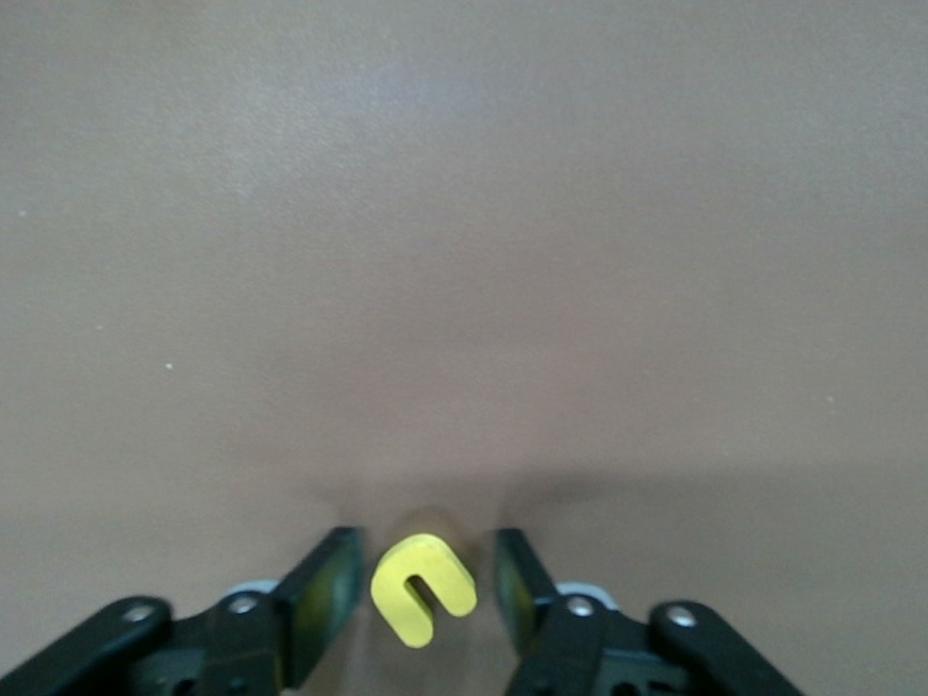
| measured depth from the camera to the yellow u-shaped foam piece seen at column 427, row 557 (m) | 0.14 |
